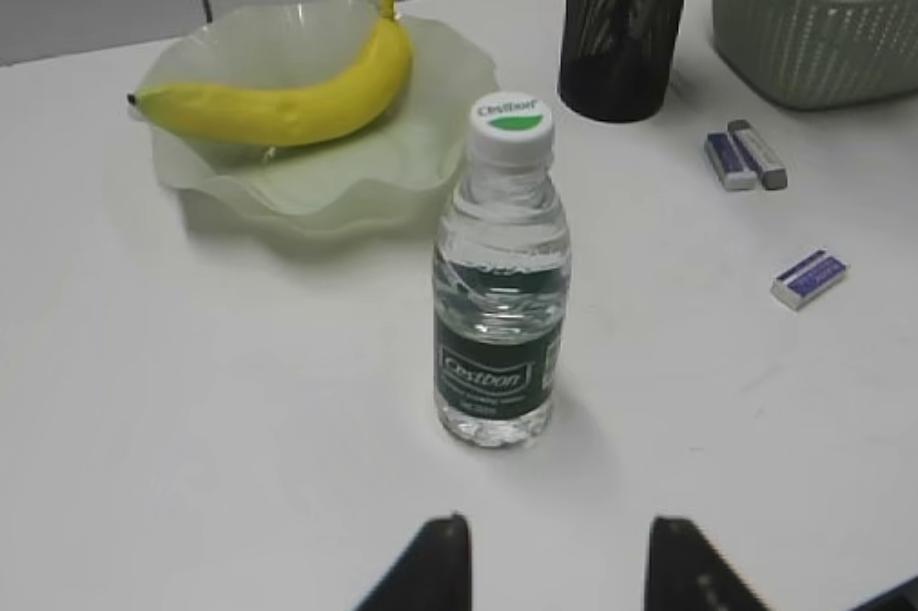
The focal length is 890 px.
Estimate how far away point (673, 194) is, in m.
0.576
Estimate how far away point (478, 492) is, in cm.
41.5
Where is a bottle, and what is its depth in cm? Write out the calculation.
Pixel: (501, 285)
Edges: (432, 270), (570, 270)
Size in the image = 570 - 432 = 138 px
True size ~ 5.6 cm
Depth = focal length * true size / size in the image = 890 * 5.6 / 138 = 36.1 cm
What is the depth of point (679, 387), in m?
0.467
